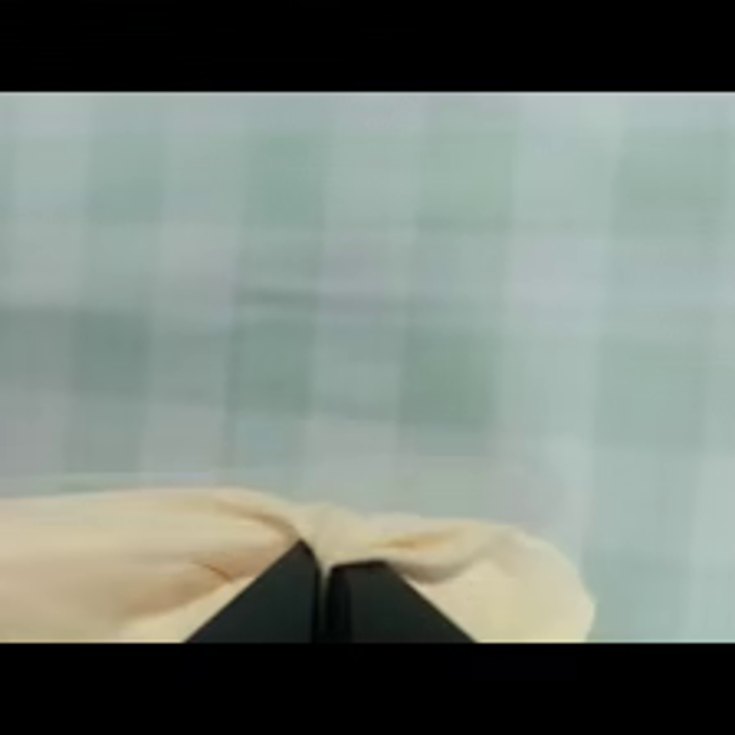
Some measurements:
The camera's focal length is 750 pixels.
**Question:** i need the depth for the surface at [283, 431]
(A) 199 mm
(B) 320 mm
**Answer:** (B) 320 mm

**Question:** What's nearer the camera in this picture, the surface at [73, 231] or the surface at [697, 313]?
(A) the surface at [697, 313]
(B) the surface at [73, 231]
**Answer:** (A) the surface at [697, 313]

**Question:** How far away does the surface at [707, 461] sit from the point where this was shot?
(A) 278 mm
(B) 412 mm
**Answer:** (A) 278 mm

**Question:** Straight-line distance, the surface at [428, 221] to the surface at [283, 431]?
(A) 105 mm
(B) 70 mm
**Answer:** (A) 105 mm

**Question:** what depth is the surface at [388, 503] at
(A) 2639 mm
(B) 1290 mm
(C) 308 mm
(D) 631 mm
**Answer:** (C) 308 mm

